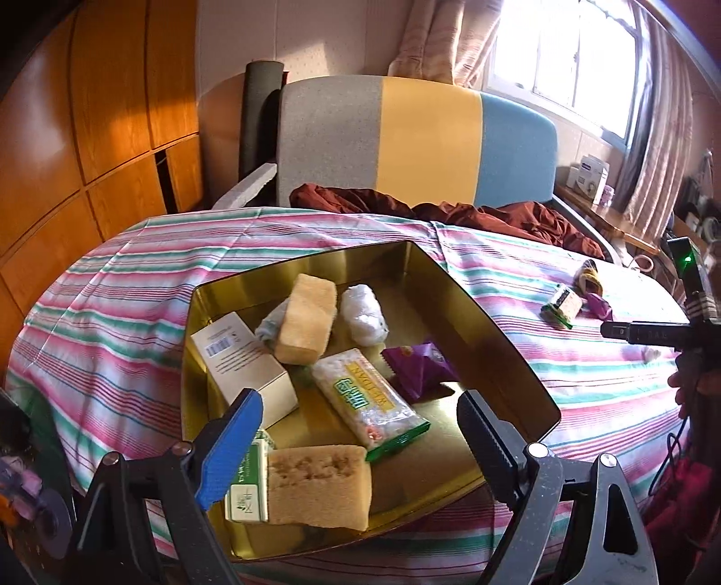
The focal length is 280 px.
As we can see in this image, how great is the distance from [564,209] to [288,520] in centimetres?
123.5

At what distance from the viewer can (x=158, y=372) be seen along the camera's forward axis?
0.800 ft

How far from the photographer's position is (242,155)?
0.93 metres

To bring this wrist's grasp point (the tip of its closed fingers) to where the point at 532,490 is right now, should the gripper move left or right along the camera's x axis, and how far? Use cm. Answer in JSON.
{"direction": "right", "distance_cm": 4.6}

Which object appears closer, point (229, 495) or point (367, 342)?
point (229, 495)

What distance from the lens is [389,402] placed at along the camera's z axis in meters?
0.21

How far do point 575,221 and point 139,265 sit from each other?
131.4 centimetres

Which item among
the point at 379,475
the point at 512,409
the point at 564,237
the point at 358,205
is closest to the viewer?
the point at 379,475

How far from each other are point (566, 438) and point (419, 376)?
174 millimetres

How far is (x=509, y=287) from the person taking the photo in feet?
1.22

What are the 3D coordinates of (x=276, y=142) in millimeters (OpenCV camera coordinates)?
(-331, -691, 922)

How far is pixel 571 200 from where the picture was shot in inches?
36.90

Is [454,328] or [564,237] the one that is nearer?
[454,328]

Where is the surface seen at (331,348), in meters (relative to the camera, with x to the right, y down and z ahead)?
(-0.027, 0.035, 0.279)

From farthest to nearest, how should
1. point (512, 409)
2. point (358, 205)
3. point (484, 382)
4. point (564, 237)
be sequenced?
point (564, 237) > point (358, 205) > point (484, 382) > point (512, 409)

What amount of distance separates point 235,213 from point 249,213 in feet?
0.13

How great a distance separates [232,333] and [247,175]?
40.47 inches

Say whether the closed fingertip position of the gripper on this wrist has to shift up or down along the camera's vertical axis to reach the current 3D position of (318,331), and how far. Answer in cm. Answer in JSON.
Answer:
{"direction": "up", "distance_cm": 2.3}

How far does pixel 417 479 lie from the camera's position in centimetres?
18.8

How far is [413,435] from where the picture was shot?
7.81 inches

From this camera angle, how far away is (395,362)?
0.24 metres

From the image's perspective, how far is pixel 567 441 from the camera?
7.68 inches

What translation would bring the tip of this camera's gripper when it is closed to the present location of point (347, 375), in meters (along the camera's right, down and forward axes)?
(-0.009, 0.016, 0.098)

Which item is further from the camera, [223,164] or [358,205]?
[223,164]

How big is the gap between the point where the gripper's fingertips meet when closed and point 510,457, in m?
0.08

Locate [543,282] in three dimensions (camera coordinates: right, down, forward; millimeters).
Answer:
(317, -55, 396)

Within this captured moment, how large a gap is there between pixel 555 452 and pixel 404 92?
108.9 cm
